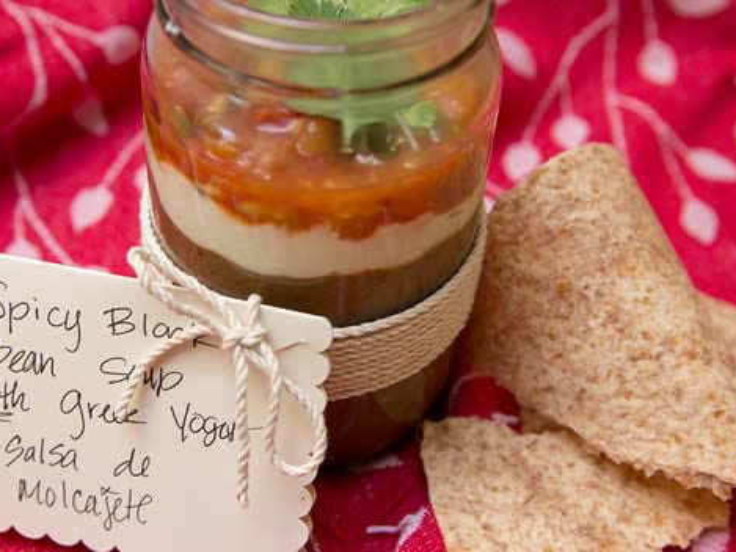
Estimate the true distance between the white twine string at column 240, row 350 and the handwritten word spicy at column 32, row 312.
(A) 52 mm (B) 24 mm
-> A
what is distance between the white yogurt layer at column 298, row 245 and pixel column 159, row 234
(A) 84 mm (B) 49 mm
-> B
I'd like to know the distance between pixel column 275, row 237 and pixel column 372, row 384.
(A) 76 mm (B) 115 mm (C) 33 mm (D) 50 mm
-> D
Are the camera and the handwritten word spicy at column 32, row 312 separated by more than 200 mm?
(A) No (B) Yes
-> B
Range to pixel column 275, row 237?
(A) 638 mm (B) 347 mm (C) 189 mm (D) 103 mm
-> B
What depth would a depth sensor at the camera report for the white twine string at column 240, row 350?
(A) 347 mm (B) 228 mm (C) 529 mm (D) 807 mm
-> A
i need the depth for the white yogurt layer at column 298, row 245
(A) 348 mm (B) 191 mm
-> A
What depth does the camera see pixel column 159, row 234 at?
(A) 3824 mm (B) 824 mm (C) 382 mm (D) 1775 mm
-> C
